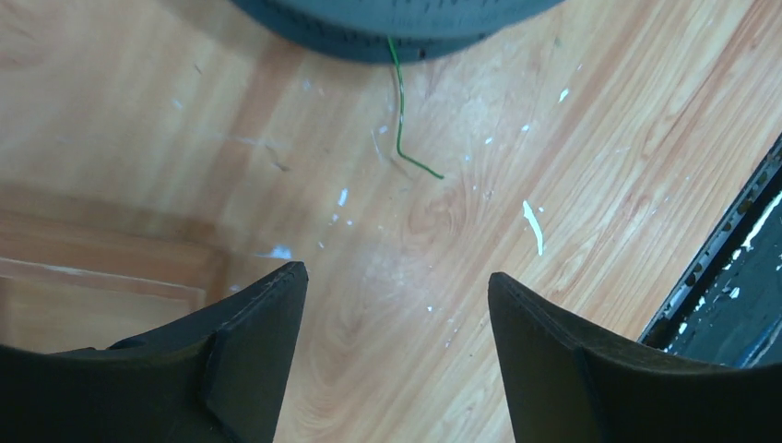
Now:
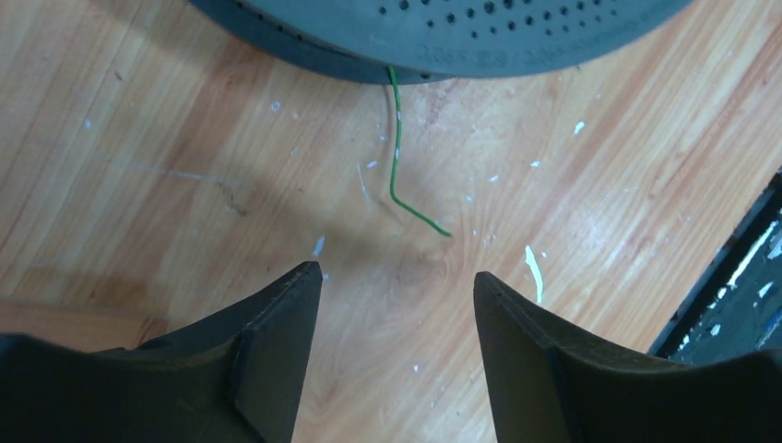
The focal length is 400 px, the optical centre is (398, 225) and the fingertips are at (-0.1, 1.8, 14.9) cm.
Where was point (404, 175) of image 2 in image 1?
[409, 138]
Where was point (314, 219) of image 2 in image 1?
[339, 174]
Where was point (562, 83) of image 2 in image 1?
[544, 57]
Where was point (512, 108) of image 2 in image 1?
[499, 80]
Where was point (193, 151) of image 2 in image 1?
[248, 122]
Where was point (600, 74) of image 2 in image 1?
[580, 47]
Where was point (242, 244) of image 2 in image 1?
[284, 194]
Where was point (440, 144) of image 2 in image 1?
[438, 112]
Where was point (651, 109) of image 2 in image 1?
[634, 75]
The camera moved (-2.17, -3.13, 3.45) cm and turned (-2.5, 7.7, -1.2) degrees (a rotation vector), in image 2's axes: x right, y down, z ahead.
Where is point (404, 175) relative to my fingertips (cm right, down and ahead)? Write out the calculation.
In image 1: (409, 138)
Lens distortion: small
With the camera's turn undone = (409, 138) rotated by (2.5, -7.7, 1.2) degrees = (357, 119)
Shift in y = 119 - 175 = -56 px
Pixels from centre = 119 - 225 = -106 px
Depth = (focal length * move down - pixels from centre * move ahead) / shift = (400 * (-3.13) - (-106) * 3.45) / (-56) = (-1252 - (-365.7)) / (-56) = -886.3 / (-56) = 15.8 cm
Right of the camera = (x - centre x) * depth / focal length = (404 - 398) * 15.8 / 400 = 0.2 cm
Down from the camera = (y - centre y) * depth / focal length = (175 - 225) * 15.8 / 400 = -2.0 cm
Offset = (right, down, depth) - fingertips = (0.2, -2.0, 15.8) - (-0.1, 1.8, 14.9) = (0.3, -3.8, 0.9) cm
Would closing now pinch that exact spot? no
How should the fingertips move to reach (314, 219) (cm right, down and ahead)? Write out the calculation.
In image 1: (339, 174)
Lens distortion: small
With the camera's turn undone = (339, 174) rotated by (2.5, -7.7, 1.2) degrees = (283, 152)
Shift in y = 152 - 219 = -67 px
Pixels from centre = 152 - 225 = -73 px
Depth = (focal length * move down - pixels from centre * move ahead) / shift = (400 * (-3.13) - (-73) * 3.45) / (-67) = (-1252 - (-251.85)) / (-67) = -1000.15 / (-67) = 14.9 cm
Right of the camera = (x - centre x) * depth / focal length = (314 - 398) * 14.9 / 400 = -3.1 cm
Down from the camera = (y - centre y) * depth / focal length = (219 - 225) * 14.9 / 400 = -0.2 cm
Offset = (right, down, depth) - fingertips = (-3.1, -0.2, 14.9) - (-0.1, 1.8, 14.9) = (-3.0, -2.0, 0.0) cm
Would closing now pinch that exact spot? no
